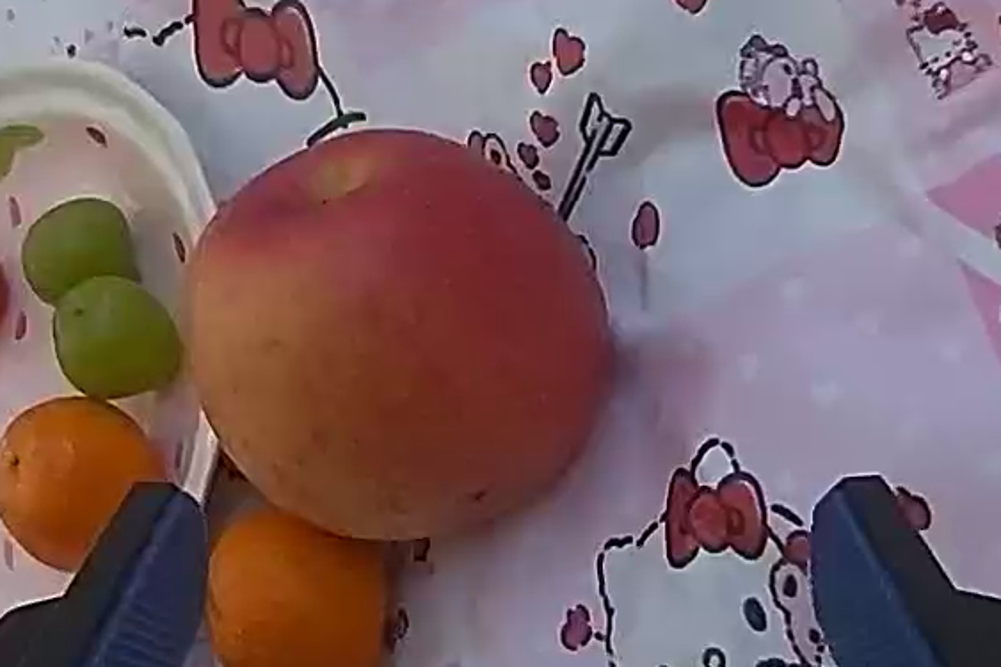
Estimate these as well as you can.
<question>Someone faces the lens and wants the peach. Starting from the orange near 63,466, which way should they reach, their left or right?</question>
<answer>left</answer>
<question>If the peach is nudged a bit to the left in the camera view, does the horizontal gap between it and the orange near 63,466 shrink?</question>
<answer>yes</answer>
